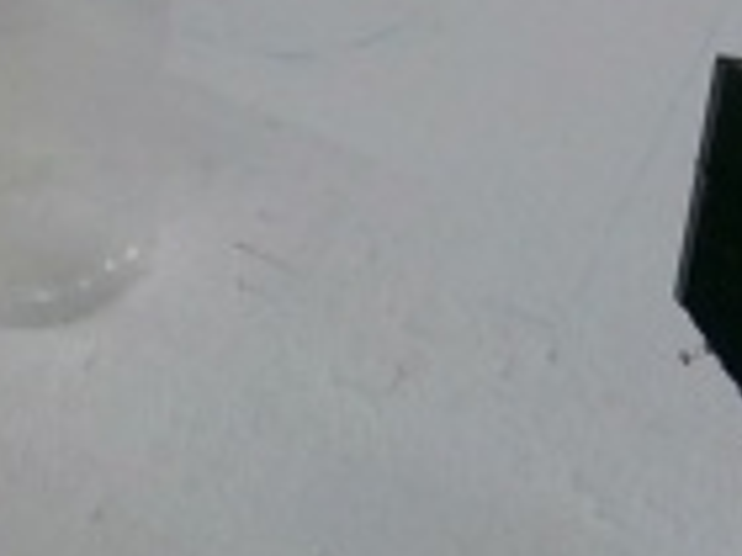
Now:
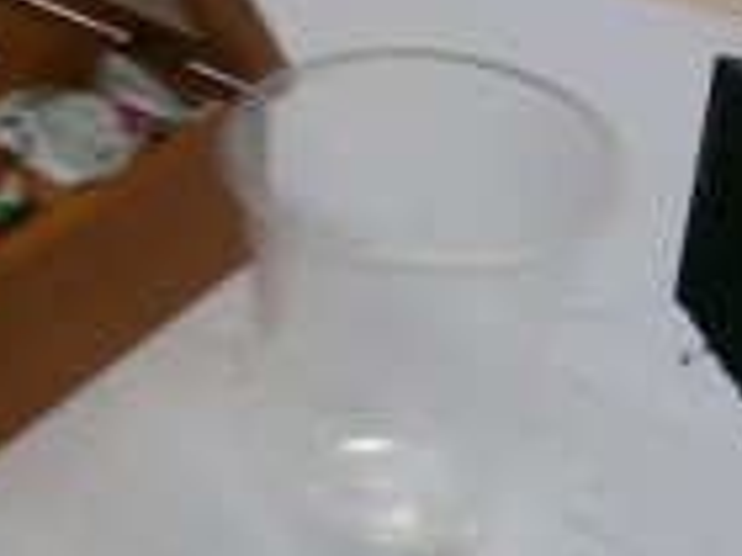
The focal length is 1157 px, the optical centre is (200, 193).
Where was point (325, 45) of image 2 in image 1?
out of view
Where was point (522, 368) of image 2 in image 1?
[106, 54]
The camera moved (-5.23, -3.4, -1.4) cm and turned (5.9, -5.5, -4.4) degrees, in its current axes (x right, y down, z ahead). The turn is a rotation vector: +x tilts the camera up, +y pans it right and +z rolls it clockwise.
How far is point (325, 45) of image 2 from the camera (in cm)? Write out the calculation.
Match in image 1: out of view, so can't triangulate
Depth by eye ≈ 43.2 cm
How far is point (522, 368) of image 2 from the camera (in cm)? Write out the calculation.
Match in image 1: (106, 54)
Lens distortion: small
With the camera's turn undone = (106, 54) rotated by (-5.9, 5.5, 4.4) degrees = (224, 172)
Shift in x = 224 - 522 = -298 px
Pixels from centre = 224 - 200 = 24 px
Depth = (focal length × move right - pixels from centre × move ahead) / shift = (1157 × (-5.23) - 24 × (-1.4)) / (-298) = (-6051.11 - (-33.6)) / (-298) = -6017.51 / (-298) = 20.2 cm
